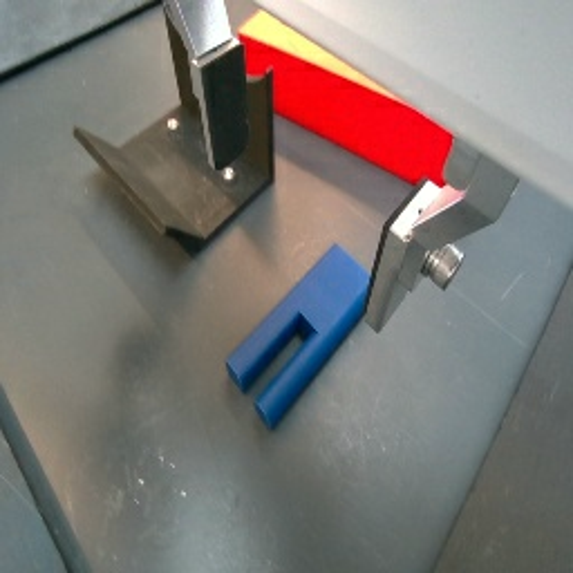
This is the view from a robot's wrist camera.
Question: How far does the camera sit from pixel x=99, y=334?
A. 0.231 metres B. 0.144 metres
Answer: A. 0.231 metres

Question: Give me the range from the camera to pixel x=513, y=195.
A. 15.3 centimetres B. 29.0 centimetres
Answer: B. 29.0 centimetres

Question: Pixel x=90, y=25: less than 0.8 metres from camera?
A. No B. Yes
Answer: B. Yes

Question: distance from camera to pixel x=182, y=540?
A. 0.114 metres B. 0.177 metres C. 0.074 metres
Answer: B. 0.177 metres

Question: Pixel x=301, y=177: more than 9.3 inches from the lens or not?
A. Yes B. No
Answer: A. Yes

